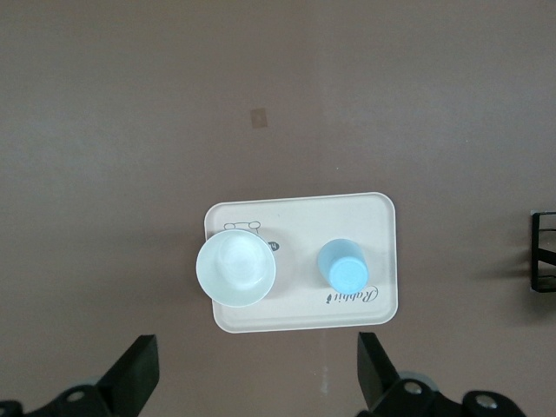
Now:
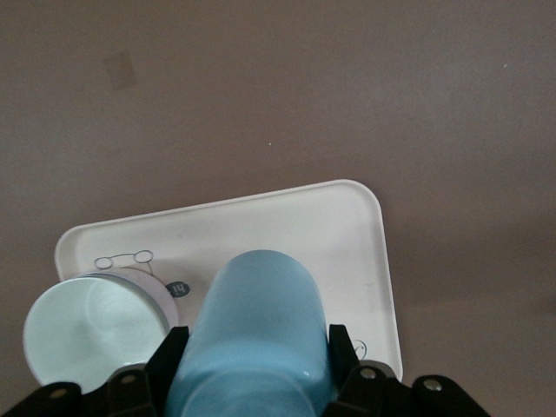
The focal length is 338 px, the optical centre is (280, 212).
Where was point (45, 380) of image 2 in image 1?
[203, 286]
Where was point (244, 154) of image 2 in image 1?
[322, 172]
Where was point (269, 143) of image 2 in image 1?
[337, 168]
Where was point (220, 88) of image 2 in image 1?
[313, 134]
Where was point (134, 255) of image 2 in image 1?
[248, 224]
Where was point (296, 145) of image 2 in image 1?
[352, 171]
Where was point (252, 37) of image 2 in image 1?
[335, 110]
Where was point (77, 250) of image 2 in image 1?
[215, 217]
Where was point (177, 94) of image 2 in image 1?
[289, 135]
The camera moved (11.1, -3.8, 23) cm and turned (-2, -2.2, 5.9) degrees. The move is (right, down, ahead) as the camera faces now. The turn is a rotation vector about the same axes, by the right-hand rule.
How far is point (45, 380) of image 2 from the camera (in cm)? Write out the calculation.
In image 1: (203, 286)
Lens distortion: small
With the camera's turn undone = (203, 286) rotated by (2, 2.2, -5.9) degrees = (224, 280)
Parallax in x = 224 - 45 = 179 px
Pixels from centre = 224 - 280 = -56 px
Depth = (focal length * move right - pixels from centre * move ahead) / parallax = (338 * 11.1 - (-56) * 23) / 179 = (3751.8 - (-1288)) / 179 = 5039.8 / 179 = 28.2 cm
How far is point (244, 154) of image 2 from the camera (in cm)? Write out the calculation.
In image 1: (322, 172)
Lens distortion: small
With the camera's turn undone = (322, 172) rotated by (2, 2.2, -5.9) degrees = (330, 155)
Parallax in x = 330 - 244 = 86 px
Pixels from centre = 330 - 280 = 50 px
Depth = (focal length * move right - pixels from centre * move ahead) / parallax = (338 * 11.1 - 50 * 23) / 86 = (3751.8 - 1150) / 86 = 2601.8 / 86 = 30.3 cm
